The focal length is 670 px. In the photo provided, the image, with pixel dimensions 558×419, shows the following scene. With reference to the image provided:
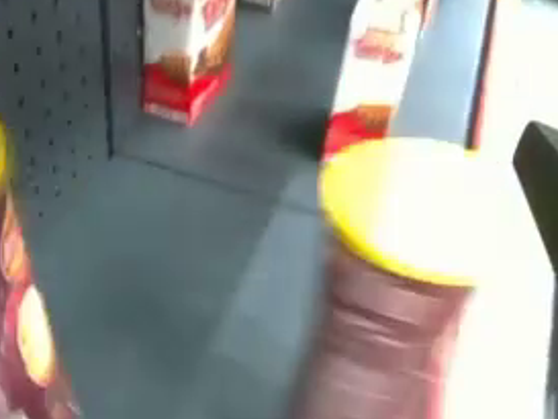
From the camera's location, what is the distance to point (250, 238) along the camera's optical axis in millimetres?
525

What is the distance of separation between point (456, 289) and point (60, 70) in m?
0.333

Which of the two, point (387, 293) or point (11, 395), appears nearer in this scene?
point (387, 293)

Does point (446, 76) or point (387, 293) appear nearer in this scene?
point (387, 293)

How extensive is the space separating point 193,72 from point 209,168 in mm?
86

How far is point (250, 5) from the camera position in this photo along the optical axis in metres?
0.807

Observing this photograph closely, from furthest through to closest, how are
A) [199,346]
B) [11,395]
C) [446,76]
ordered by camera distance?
[446,76] → [199,346] → [11,395]

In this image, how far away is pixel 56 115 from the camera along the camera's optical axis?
473 millimetres

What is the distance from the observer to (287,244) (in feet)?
1.723

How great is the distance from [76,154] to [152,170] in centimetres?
7.4

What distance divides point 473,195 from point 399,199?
0.029 m

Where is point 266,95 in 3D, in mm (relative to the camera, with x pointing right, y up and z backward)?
(-13, 117, -681)

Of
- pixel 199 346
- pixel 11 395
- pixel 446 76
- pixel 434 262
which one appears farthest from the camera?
pixel 446 76

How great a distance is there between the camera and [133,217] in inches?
20.55

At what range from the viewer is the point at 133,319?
0.449 meters

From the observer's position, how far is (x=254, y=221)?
21.26 inches

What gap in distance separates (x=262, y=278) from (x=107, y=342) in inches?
4.86

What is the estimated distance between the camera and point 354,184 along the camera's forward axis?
10.21 inches

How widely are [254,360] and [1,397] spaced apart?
0.179m

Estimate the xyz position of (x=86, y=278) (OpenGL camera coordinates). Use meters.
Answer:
(-0.138, -0.050, -0.470)

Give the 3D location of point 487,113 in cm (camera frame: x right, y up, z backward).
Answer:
(21.3, 10.0, -71.4)

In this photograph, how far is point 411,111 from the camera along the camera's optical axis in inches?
27.09
